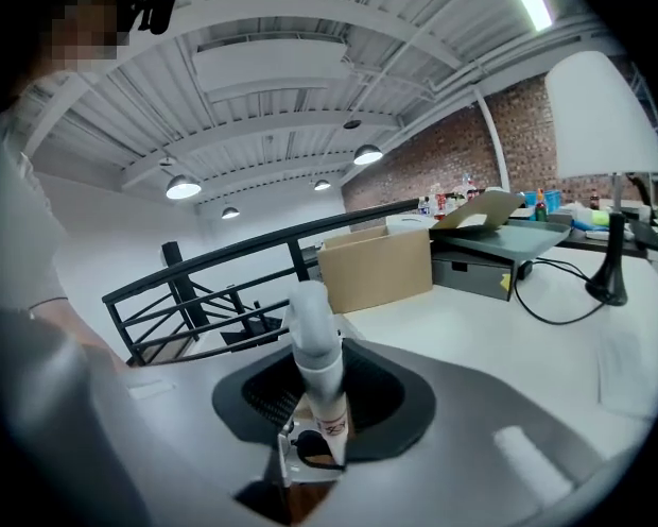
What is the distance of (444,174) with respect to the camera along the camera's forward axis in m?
2.345

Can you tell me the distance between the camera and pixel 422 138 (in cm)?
236.8

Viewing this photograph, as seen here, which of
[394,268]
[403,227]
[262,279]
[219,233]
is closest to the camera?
[394,268]

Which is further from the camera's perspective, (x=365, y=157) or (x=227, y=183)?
(x=227, y=183)

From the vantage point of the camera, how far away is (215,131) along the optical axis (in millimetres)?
1705

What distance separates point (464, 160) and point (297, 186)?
5.132 meters

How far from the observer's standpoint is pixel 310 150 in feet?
11.836

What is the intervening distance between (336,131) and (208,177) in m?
3.332

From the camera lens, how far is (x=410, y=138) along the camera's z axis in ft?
8.592

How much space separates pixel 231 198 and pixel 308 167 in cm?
300.4

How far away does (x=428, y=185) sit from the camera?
9.056ft

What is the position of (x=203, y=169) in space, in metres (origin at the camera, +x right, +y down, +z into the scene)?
(-2.844, -2.102, 2.719)

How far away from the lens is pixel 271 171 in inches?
146.47

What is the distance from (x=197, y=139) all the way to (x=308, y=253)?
495.9cm

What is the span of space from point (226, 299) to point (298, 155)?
12.803 feet

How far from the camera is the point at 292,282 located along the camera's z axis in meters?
5.712

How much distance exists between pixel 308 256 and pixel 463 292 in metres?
6.077

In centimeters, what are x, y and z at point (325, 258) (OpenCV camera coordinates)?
(-0.7, -0.9, 28.5)

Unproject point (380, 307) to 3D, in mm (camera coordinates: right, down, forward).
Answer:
(101, 87, 303)

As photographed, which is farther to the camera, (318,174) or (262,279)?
(318,174)

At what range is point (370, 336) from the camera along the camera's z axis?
0.237 m

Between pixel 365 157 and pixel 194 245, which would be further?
pixel 194 245

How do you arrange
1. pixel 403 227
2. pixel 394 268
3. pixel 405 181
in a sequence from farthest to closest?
pixel 405 181
pixel 403 227
pixel 394 268
